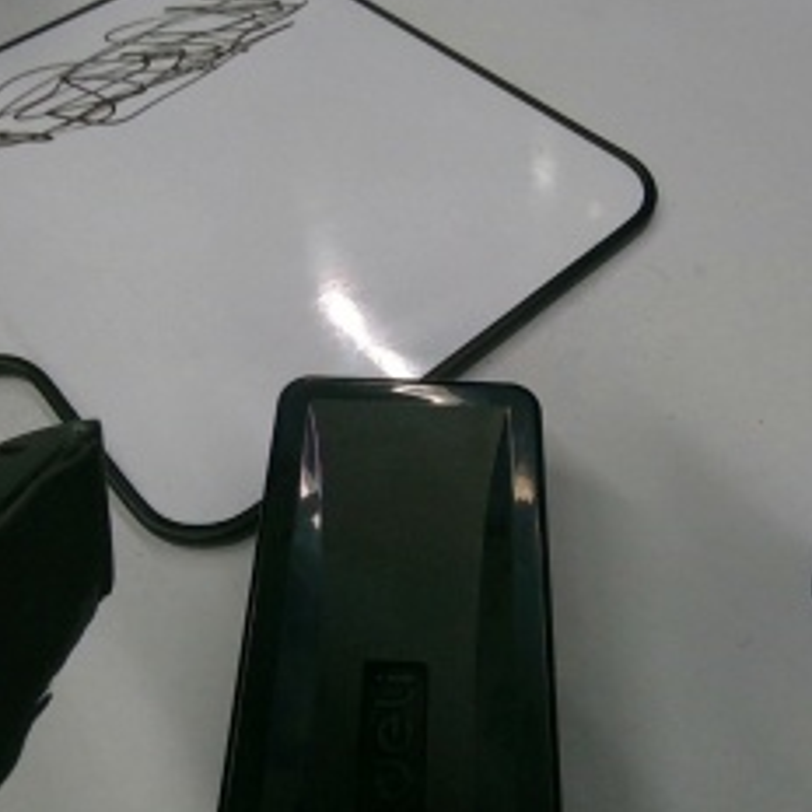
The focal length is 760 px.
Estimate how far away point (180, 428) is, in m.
0.17
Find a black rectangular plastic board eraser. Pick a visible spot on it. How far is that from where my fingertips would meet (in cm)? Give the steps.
Where the fingertips would meet: at (443, 435), depth ≈ 11.2 cm
Black rectangular plastic board eraser: at (393, 715), depth ≈ 11.2 cm
Ahead = object depth − fingertip depth = 11.2 − 11.2 = 0.0 cm
Right of the fingertips ≈ -0.7 cm
Down from the fingertips ≈ 4.1 cm
Straight-line distance = √(ahead² + right² + down²) = √(0.0² + (-0.7)² + 4.1²) = 4.2 cm
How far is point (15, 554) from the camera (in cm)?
7.0
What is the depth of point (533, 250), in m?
0.20
